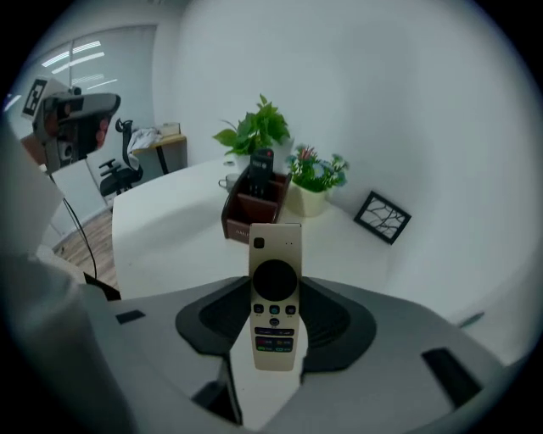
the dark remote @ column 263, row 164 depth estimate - 9 in.
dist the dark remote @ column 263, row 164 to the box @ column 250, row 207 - 3 in.
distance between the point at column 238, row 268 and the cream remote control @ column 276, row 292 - 6 in.
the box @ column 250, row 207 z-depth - 10 in.
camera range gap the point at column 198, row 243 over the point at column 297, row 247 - 6 in.
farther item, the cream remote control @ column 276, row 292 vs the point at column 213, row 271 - The point at column 213, row 271.
